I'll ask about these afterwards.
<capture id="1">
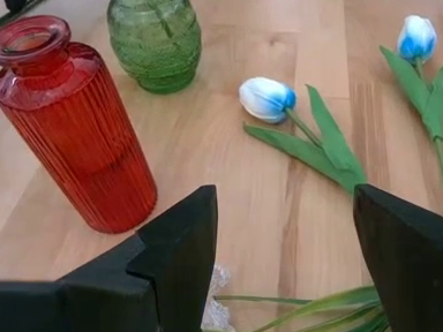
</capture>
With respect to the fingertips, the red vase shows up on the left side of the frame.
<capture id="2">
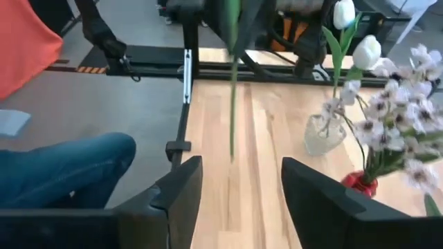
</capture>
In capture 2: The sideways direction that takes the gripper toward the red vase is right.
